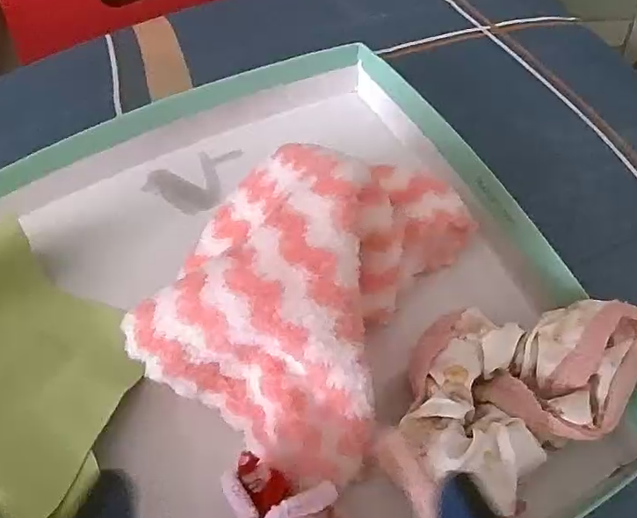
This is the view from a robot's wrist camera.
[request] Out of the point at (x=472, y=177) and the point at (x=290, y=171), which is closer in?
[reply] the point at (x=290, y=171)
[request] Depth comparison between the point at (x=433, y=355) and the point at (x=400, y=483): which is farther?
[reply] the point at (x=433, y=355)
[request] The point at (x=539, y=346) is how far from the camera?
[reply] approx. 165 millimetres
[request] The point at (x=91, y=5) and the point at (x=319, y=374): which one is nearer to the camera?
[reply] the point at (x=319, y=374)
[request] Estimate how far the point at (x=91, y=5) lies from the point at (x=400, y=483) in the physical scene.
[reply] approx. 468 millimetres
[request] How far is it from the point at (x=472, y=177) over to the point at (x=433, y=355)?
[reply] approx. 83 millimetres
